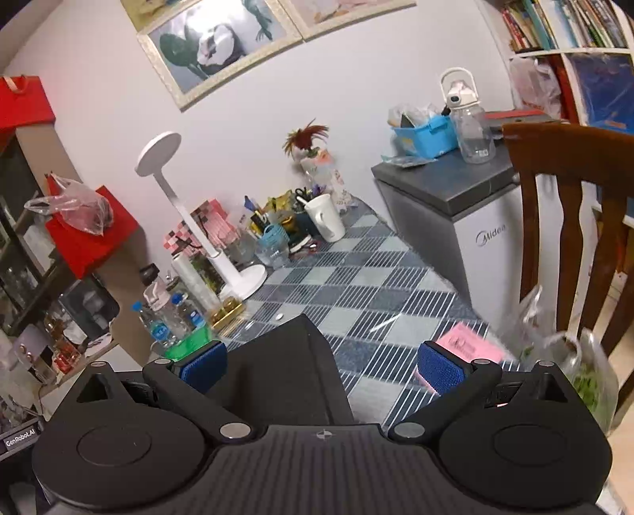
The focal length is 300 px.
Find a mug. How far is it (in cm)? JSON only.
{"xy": [322, 211], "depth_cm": 79.2}
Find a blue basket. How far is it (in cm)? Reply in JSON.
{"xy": [432, 140], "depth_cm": 79.4}
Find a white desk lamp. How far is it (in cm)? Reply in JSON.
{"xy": [159, 151], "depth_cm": 64.3}
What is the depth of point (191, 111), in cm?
89.4
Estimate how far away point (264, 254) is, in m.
0.889
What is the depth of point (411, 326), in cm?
46.4
